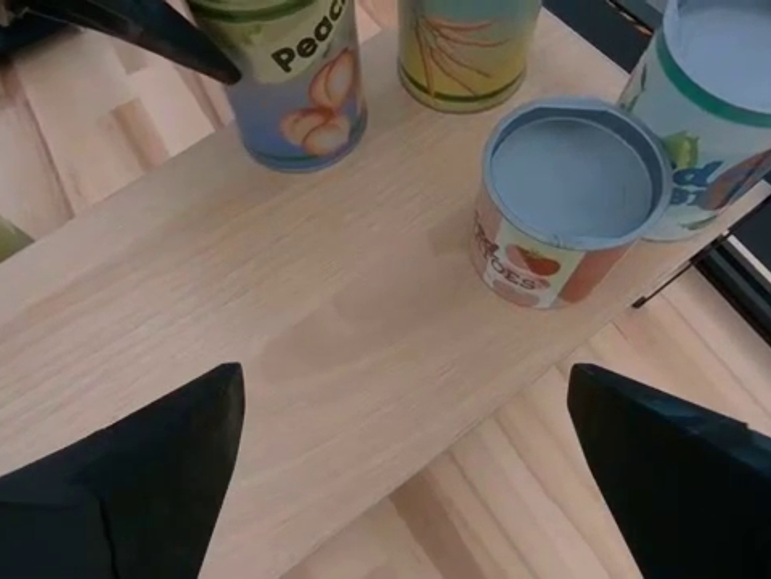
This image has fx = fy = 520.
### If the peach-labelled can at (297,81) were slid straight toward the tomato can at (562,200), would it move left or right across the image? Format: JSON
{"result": "right"}

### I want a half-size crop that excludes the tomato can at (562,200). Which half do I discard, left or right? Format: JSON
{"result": "right"}

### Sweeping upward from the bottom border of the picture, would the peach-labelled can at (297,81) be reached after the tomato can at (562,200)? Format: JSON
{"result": "yes"}

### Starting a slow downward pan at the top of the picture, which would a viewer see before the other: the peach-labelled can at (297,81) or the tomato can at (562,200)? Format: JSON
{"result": "the peach-labelled can"}

